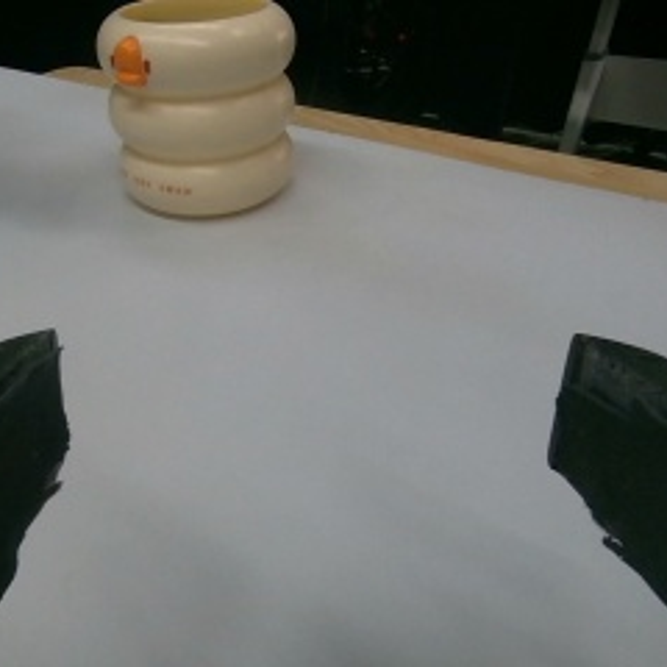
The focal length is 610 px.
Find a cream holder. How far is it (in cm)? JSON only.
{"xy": [195, 54], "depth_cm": 27.9}
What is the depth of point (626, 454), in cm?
7.7
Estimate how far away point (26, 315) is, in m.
0.271
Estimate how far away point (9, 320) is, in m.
0.267
